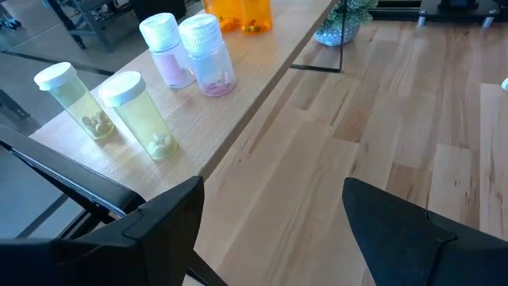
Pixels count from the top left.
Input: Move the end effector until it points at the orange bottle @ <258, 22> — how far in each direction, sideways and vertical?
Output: left: 0.8 cm, then up: 8.8 cm
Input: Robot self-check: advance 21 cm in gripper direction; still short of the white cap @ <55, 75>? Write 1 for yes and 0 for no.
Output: 0
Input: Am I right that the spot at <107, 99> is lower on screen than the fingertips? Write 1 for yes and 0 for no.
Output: 0
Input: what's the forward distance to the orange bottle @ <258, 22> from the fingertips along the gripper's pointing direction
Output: 23.3 cm
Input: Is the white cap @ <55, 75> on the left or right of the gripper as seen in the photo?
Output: left
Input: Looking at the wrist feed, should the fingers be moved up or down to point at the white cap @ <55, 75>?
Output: up
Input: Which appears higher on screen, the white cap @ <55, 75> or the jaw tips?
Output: the white cap @ <55, 75>
